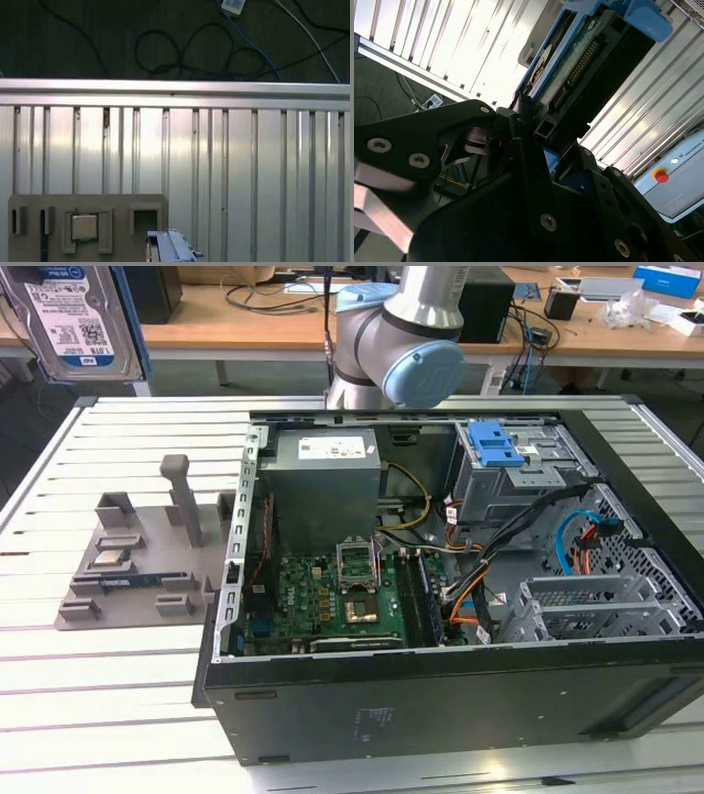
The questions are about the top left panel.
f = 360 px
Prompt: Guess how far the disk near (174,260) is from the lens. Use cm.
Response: about 15.2 cm

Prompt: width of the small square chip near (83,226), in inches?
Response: about 1.3 in

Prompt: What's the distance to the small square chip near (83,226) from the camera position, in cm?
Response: about 46.6 cm

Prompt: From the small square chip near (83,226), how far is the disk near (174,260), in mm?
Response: about 330 mm

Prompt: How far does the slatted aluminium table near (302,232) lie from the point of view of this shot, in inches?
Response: about 19.2 in

